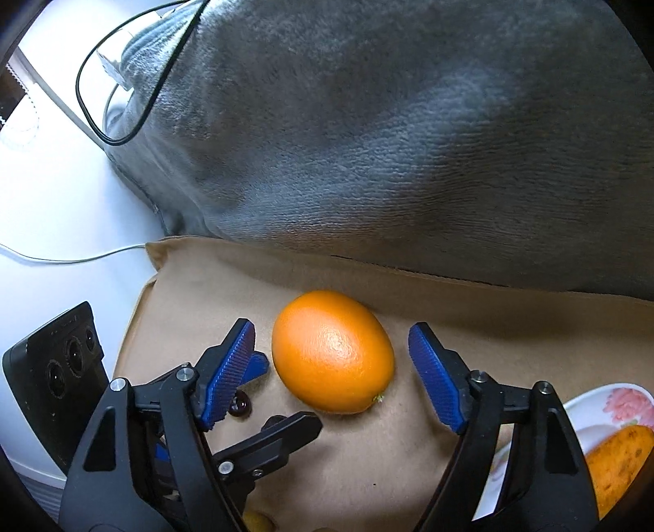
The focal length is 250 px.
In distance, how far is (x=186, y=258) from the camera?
0.986 ft

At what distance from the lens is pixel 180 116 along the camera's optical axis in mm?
98

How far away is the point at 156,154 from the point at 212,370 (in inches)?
6.92

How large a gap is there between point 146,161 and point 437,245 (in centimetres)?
26.9

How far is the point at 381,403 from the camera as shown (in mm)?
137

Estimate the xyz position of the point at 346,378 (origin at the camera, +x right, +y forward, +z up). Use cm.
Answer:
(0.8, 10.7, -5.5)

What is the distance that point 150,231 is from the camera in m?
0.320

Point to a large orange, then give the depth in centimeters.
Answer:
(333, 351), 11.2 centimeters

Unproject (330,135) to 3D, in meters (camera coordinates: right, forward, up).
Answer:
(0.001, 0.080, 0.042)

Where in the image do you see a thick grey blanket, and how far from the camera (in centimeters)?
(408, 143), 6.5 centimeters

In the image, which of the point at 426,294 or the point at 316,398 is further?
the point at 426,294

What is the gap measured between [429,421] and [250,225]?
16.4cm

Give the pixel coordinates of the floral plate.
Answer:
(601, 404)

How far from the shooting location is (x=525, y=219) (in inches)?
2.55

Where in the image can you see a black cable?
[162,80]

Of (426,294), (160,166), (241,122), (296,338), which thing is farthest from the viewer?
(160,166)

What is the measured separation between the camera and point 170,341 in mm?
251

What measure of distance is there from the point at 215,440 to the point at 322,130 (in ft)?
0.823

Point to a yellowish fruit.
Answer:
(257, 521)

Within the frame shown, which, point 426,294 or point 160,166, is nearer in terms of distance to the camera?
point 426,294

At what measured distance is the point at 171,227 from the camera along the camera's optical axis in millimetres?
299

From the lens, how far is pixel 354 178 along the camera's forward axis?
87 mm
